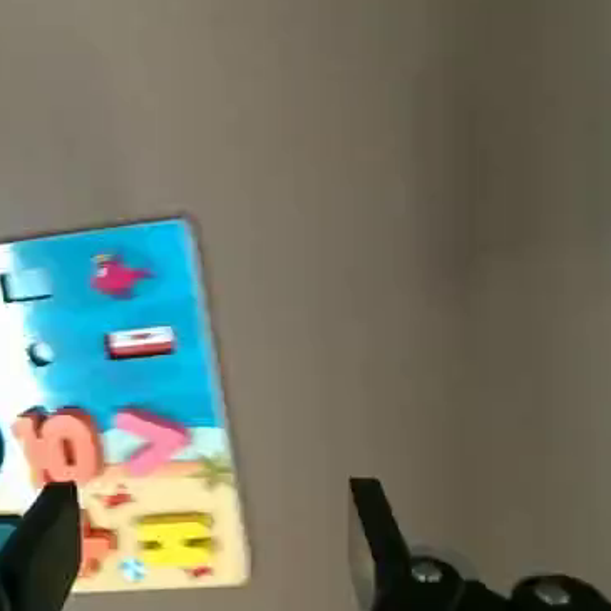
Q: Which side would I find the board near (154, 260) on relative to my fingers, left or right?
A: left
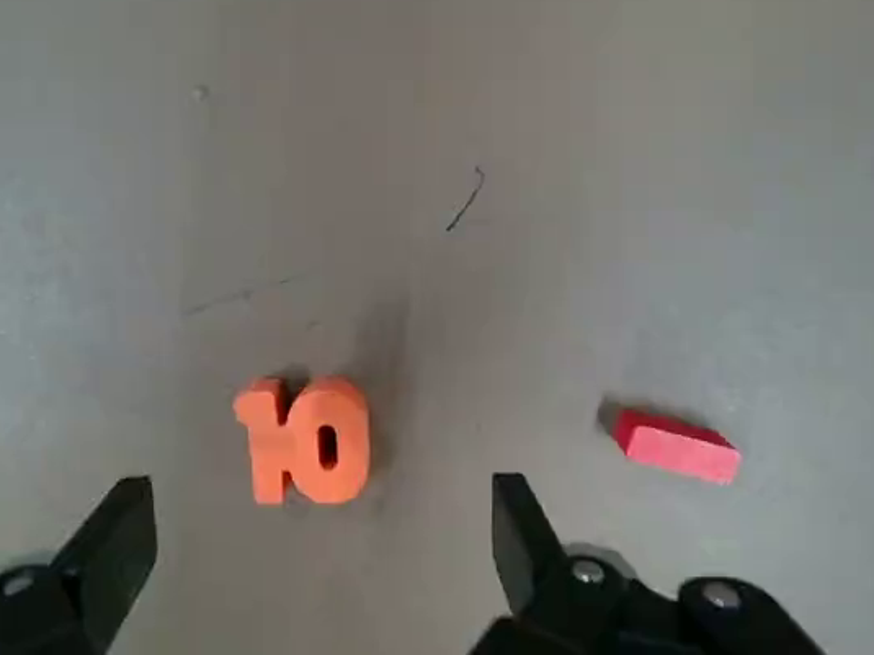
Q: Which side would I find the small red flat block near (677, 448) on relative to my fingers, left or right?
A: right
